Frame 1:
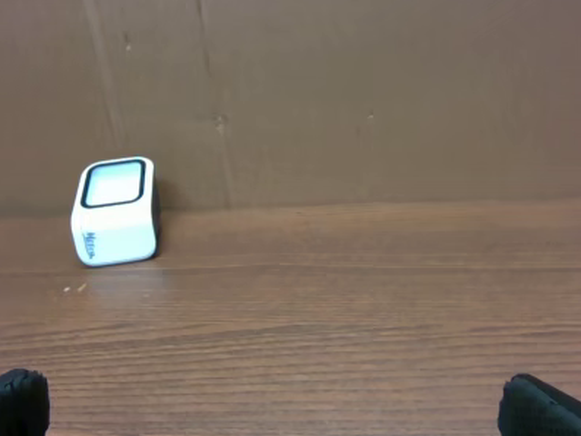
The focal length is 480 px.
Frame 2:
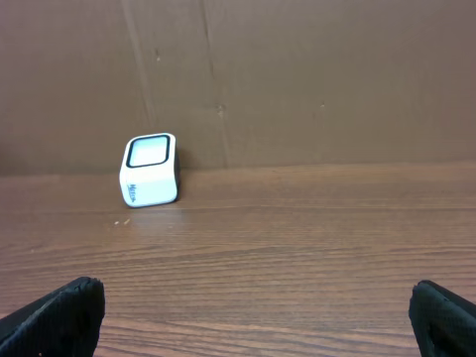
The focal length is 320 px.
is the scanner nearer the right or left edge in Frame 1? left
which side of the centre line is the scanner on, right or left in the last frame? left
